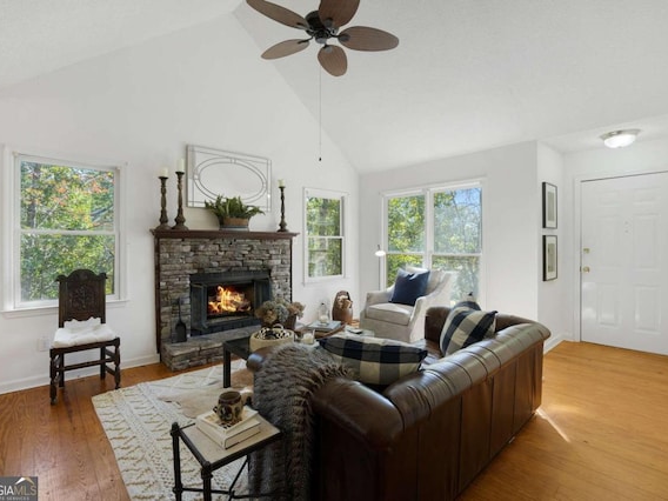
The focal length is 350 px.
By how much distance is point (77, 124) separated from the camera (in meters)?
3.39

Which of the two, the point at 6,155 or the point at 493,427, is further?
the point at 6,155

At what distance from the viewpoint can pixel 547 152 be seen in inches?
167

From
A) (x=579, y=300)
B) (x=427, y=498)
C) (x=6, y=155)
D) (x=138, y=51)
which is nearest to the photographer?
(x=427, y=498)

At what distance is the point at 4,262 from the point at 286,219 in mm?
2926

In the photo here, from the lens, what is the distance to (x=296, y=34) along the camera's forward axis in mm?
3990

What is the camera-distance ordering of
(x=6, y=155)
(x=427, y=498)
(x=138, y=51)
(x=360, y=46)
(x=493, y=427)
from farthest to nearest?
(x=138, y=51) → (x=6, y=155) → (x=360, y=46) → (x=493, y=427) → (x=427, y=498)

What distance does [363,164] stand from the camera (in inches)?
224

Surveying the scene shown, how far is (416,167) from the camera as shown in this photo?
5.26 meters

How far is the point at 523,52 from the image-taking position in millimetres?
3099

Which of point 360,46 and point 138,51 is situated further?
point 138,51

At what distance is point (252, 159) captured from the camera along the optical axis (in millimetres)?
4554

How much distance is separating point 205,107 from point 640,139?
200 inches

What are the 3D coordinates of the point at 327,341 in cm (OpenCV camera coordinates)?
(-3, 45, 172)

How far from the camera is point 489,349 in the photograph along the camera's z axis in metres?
1.93

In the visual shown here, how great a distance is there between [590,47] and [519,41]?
1.84 feet

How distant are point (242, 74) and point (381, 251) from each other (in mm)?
3179

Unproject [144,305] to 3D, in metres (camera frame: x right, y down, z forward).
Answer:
(-2.04, 0.59, 3.80)

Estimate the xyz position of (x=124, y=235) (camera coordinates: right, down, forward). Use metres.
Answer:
(-2.17, -0.15, 3.67)

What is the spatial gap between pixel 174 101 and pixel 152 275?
76.8 inches

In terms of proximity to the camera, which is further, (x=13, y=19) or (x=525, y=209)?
(x=525, y=209)

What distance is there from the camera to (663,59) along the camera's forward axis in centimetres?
280

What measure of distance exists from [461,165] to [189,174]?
137 inches
